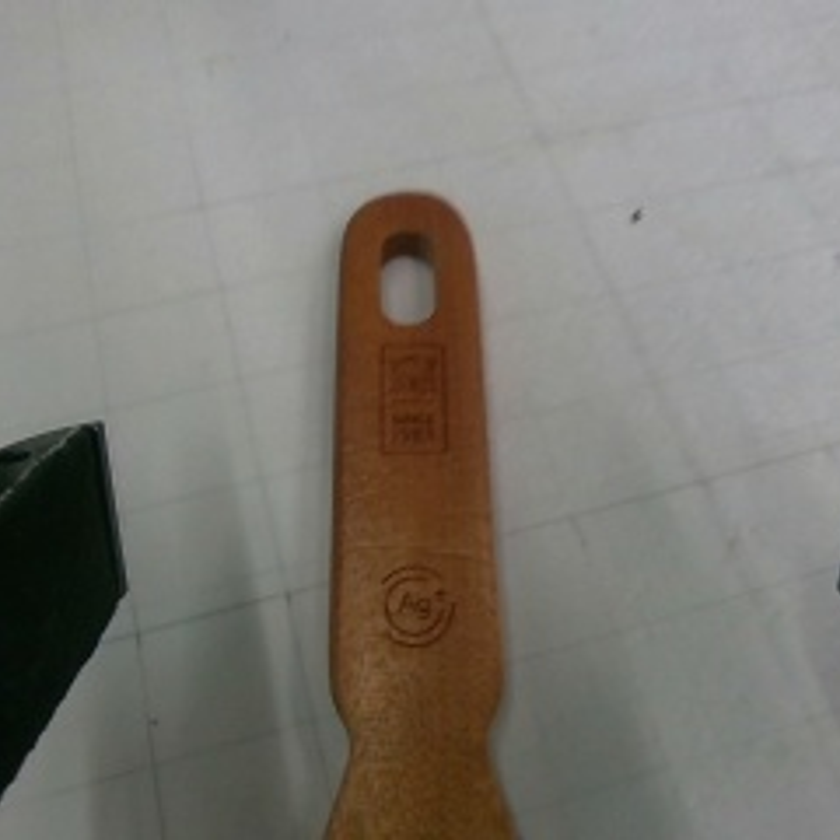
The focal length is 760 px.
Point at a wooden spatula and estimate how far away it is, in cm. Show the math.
Location: (418, 635)
Endpoints: (334, 516), (488, 516)
Apparent size = 488 - 334 = 154 px
Actual size ≈ 2.3 cm
Depth = focal length · actual size / apparent size = 760 · 2.3 / 154 = 11.4 cm
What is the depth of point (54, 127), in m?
0.158
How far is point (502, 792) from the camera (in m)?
0.103
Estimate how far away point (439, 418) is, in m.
0.123
